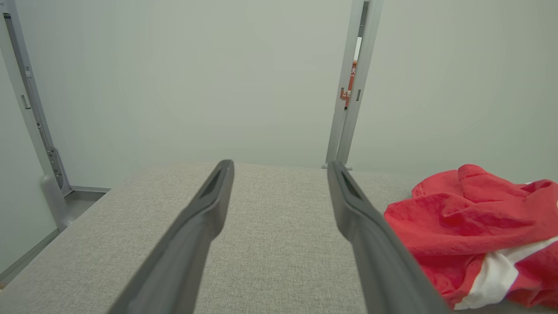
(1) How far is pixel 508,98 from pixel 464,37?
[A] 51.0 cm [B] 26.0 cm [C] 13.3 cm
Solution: B
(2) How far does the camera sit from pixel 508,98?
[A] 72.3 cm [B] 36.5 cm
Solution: A
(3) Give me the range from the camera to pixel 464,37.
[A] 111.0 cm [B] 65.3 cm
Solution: B
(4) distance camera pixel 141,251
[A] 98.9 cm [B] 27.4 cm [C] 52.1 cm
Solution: B
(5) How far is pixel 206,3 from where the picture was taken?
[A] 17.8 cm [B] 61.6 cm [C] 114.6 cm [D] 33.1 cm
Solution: B
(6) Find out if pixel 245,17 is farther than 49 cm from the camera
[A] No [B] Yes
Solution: B
